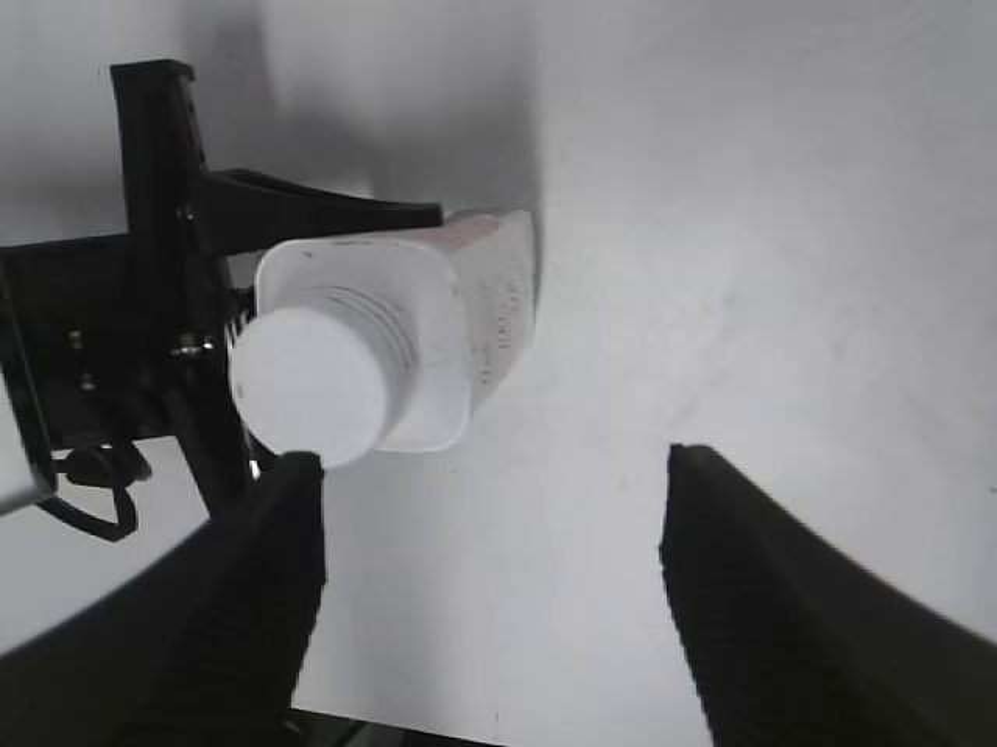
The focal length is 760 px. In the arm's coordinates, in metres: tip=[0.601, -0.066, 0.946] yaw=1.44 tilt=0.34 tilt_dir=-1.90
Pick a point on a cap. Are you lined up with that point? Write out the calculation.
Cap: pixel (317, 383)
Where the gripper would land: (636, 261)
Error right in the picture ≈ -0.053 m
Error up in the picture ≈ -0.002 m
Picture right, in the arm's axes = (cos(yaw), sin(yaw)) = (cos(1.44), sin(1.44)) = (0.130, 0.991)
Picture up, in the arm's axes = (-sin(yaw), cos(yaw)) = (-0.991, 0.130)
Move = error right × picture right + error up × picture up = -0.053 × (0.130, 0.991) + (-0.002) × (-0.991, 0.130) = (-0.005, -0.053) m
Target = tip + move = (0.601, -0.066) + (-0.005, -0.053) = (0.596, -0.119) m
Distance to move = √((-0.005)² + (-0.053)²) = 0.053 m
Lined up (within 0.02 m)? 0.053 ≥ 0.02, so no
